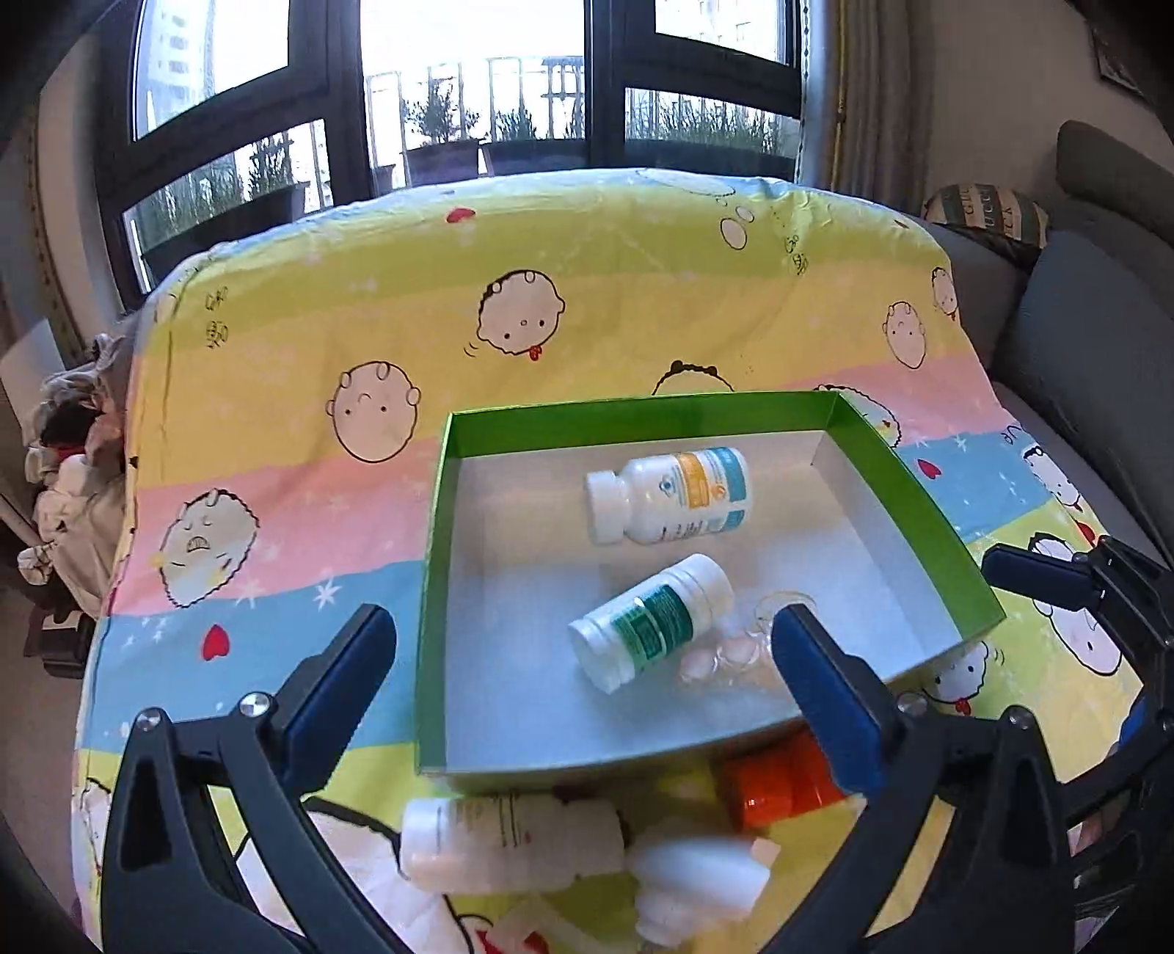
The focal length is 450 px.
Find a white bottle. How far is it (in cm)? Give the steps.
Pixel: (698, 492)
Endpoints: (589, 508), (750, 486)
Size in the image = sqrt((750 - 589)^2 + (508 - 486)^2) = 162 px
Real size ≈ 9.4 cm
Distance from the camera = focal length * real size / size in the image = 450 * 9.4 / 162 = 26.1 cm
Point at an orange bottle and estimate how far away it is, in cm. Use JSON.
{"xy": [776, 783], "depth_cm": 13.8}
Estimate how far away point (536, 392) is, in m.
0.376
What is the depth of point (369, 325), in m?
0.316
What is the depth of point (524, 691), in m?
0.209
